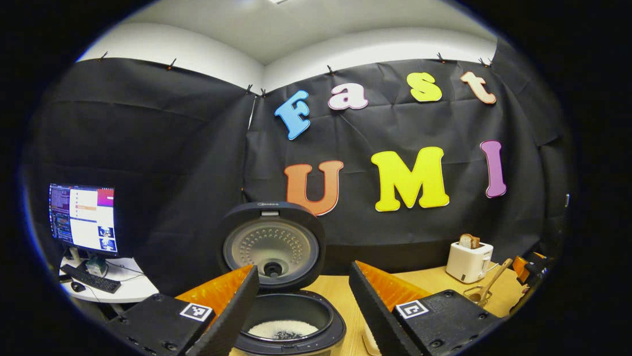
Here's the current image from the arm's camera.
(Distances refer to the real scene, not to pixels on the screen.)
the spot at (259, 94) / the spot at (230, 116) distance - 13.5 inches
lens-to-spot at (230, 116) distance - 38.5 inches
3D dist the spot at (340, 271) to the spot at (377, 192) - 17.4 inches
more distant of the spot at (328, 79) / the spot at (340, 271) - the spot at (328, 79)
